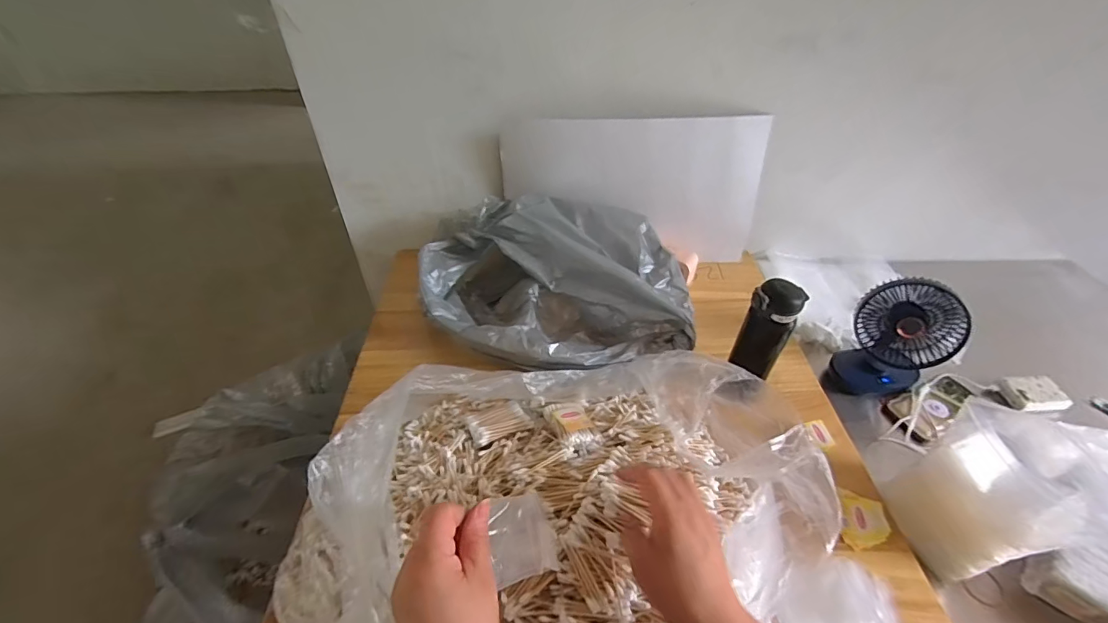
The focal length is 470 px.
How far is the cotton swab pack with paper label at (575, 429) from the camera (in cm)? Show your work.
Endpoints: (552, 403), (586, 455)
True span ≈ 7.8 cm
Span in pixels = √((586 - 552)² + (455 - 403)²) = 62 px
Distance = focal length × true span / span in pixels = 470 × 7.8 / 62 = 59.1 cm
